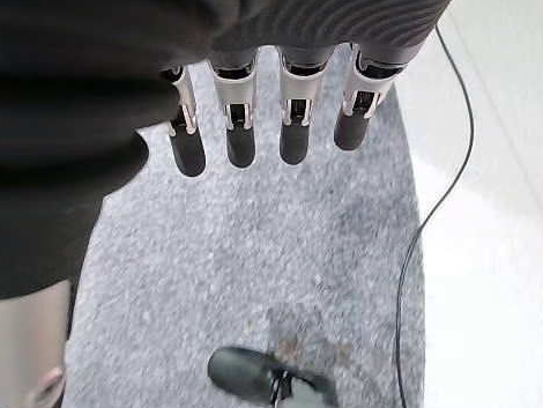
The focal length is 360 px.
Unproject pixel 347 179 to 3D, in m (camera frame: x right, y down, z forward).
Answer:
(0.139, -0.042, 0.681)

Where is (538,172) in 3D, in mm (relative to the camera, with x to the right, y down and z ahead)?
(507, -57, 722)

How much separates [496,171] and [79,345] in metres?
0.805

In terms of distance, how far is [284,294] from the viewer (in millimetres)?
599

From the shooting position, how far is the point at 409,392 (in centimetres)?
54.9

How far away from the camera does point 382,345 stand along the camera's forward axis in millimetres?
574

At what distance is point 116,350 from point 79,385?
0.074m

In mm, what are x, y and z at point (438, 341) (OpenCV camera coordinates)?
(275, 227, 593)

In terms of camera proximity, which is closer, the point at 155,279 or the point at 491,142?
the point at 155,279

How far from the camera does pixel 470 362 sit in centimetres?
58.5

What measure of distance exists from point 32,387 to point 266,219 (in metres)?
0.575

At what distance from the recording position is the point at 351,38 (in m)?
0.114

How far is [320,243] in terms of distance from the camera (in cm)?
63.4

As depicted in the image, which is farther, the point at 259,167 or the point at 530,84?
the point at 530,84

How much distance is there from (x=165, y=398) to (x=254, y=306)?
195 mm

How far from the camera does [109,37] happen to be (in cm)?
5.1

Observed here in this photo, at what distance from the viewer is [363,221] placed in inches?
25.60

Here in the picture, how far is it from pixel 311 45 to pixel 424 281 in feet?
1.950

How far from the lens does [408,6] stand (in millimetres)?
101

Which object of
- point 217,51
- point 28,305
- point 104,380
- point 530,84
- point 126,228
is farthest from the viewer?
point 530,84

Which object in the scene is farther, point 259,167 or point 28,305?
point 259,167

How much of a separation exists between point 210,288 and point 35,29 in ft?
1.922

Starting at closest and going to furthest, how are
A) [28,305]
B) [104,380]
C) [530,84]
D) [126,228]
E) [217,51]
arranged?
1. [28,305]
2. [217,51]
3. [104,380]
4. [126,228]
5. [530,84]
